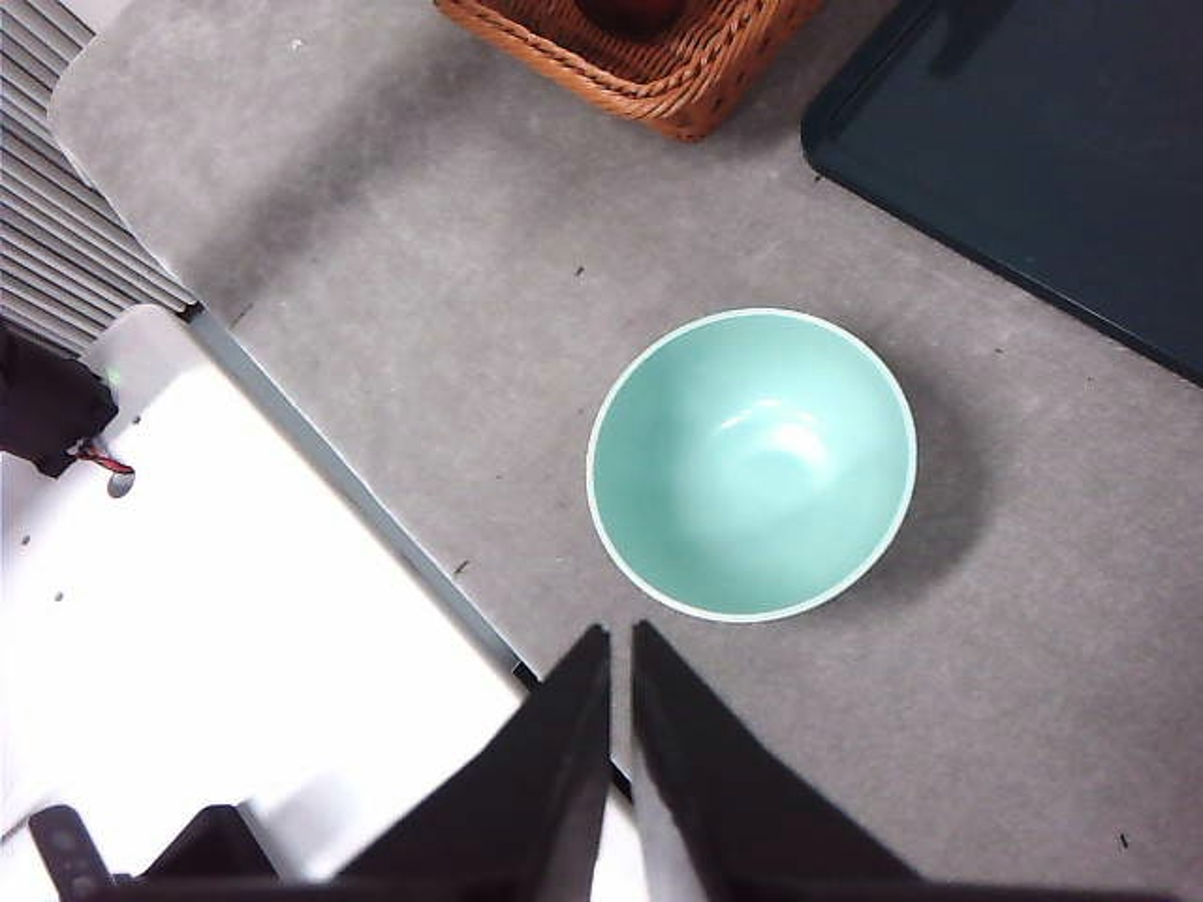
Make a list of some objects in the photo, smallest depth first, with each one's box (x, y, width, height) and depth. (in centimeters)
- black tray: [803, 0, 400, 383]; 36.1 cm
- mint green bowl: [586, 308, 331, 314]; 36.1 cm
- brown wicker basket: [434, 0, 387, 141]; 36.7 cm

